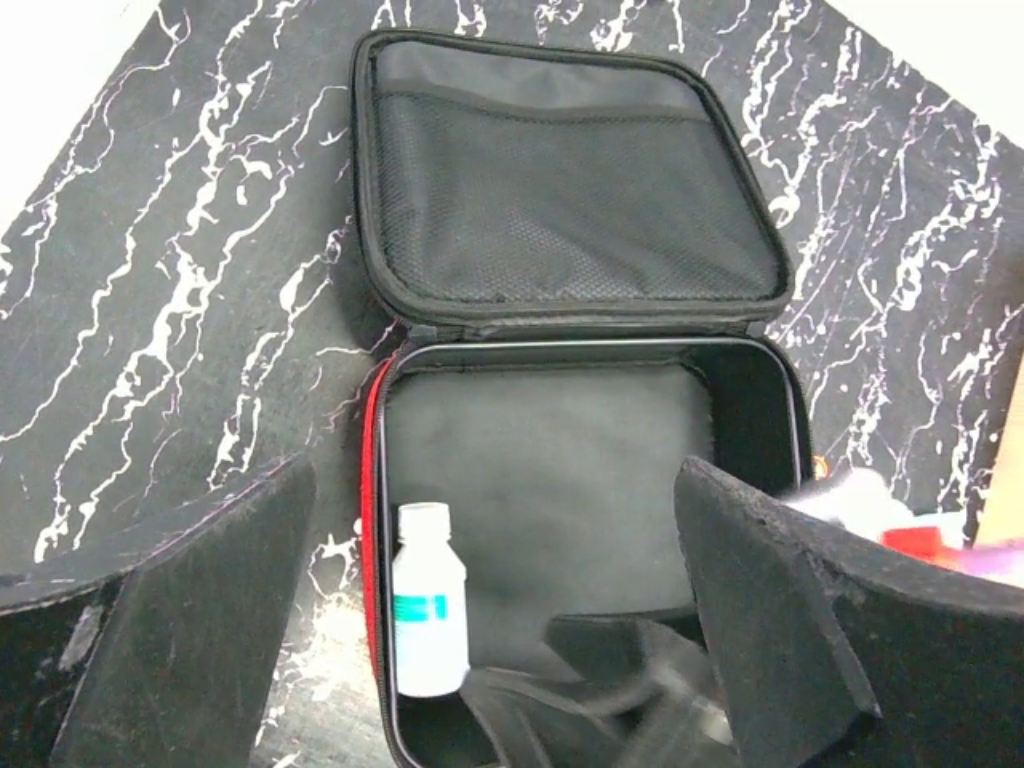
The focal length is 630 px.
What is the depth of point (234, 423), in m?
0.367
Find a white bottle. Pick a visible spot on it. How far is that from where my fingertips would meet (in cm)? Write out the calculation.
Where the fingertips would meet: pixel (492, 468), depth ≈ 14.9 cm
White bottle: pixel (428, 575), depth ≈ 34.2 cm
Forward = object depth − fingertip depth = 34.2 − 14.9 = 19.3 cm
Right of the fingertips ≈ -3.8 cm
Down from the fingertips ≈ 8.3 cm
Total distance = √(forward² + right² + down²) = √(19.3² + (-3.8)² + 8.3²) = 21.3 cm
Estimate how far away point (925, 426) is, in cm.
49.8
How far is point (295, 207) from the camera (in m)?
0.385
